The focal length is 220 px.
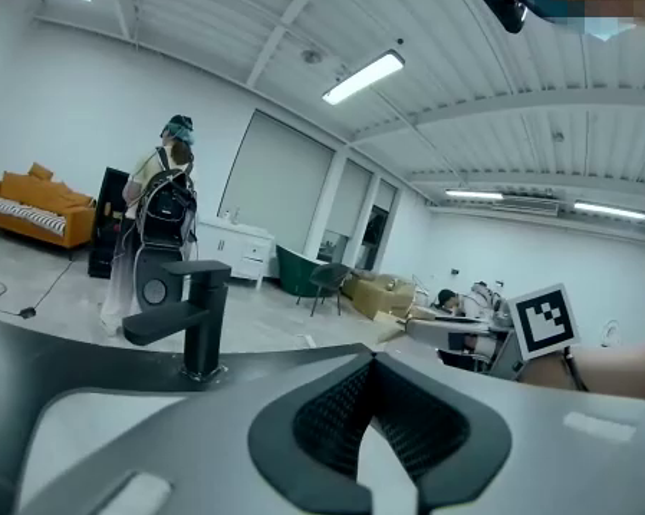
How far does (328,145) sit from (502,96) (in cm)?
275.0

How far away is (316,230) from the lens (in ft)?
12.322

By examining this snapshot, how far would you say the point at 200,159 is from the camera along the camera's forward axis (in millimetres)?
2697

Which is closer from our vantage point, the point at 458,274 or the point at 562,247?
the point at 562,247

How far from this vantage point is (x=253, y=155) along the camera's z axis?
10.055 feet

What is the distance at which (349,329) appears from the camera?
2.505m

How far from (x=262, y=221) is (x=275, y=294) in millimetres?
1168

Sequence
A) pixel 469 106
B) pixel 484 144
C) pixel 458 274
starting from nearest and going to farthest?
pixel 469 106 → pixel 484 144 → pixel 458 274

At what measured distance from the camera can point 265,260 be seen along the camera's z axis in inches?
117.16

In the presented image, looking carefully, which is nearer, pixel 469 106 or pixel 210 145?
pixel 469 106

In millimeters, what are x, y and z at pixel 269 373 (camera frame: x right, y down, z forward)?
(-102, 209, 372)

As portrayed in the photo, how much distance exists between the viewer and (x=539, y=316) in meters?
0.142

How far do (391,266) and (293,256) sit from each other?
2.315m

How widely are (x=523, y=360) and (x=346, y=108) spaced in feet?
11.188

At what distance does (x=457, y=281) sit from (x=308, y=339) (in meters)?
3.693

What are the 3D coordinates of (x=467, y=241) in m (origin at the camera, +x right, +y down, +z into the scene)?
(3.112, -0.340, 3.993)

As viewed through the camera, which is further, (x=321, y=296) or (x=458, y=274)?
(x=458, y=274)

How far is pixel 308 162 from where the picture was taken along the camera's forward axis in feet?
11.502

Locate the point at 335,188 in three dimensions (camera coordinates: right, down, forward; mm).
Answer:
(206, -1224, 3740)

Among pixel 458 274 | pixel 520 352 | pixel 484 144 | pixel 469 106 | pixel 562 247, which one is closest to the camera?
pixel 520 352

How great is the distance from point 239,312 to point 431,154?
3613 millimetres

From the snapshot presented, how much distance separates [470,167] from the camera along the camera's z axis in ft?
9.647

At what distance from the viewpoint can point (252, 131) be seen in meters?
2.950
